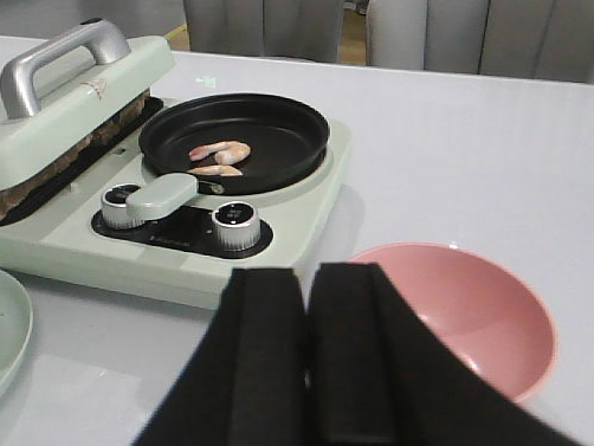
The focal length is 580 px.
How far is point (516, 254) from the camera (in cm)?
48.2
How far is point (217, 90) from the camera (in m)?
0.792
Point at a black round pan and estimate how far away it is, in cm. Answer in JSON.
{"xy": [286, 134], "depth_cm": 55.3}
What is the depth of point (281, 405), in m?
0.075
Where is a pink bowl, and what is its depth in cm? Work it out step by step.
Position in the image: (483, 312)
Opposite edges: (403, 242), (548, 371)
Apparent span = √((548 − 403)² + (371 − 242)²) = 194 px
Real span ≈ 12.0 cm
Distance from the camera = focal length × real span / apparent span = 580 × 12.0 / 194 = 35.9 cm
